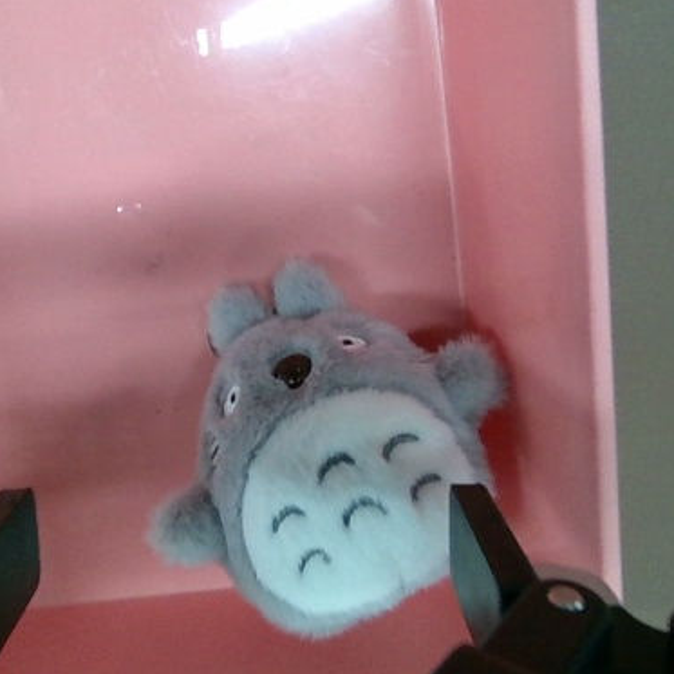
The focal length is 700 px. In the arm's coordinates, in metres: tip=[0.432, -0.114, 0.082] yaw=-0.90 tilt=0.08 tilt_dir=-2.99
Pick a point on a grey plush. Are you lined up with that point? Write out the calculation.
Grey plush: at (331, 488)
Going straight down, the gripper lands at: (252, 445)
Gap right in the picture ~ 0.022 m
Gap up in the picture ~ -0.008 m
Picture right, in the arm's axes = (cos(yaw), sin(yaw)) = (cos(-0.90), sin(-0.90)) = (0.622, -0.783)
Picture up, in the arm's axes = (-sin(yaw), cos(yaw)) = (0.783, 0.622)
Move = gap right * picture right + gap up * picture up = 0.022 * (0.622, -0.783) + (-0.008) * (0.783, 0.622) = (0.007, -0.022) m
New position = tip + move = (0.432, -0.114) + (0.007, -0.022) = (0.439, -0.136) m
Length of the move = sqrt(0.007**2 + (-0.022)**2) = 0.023 m
Lined up (within 0.02 m)? 0.023 >= 0.02, so no
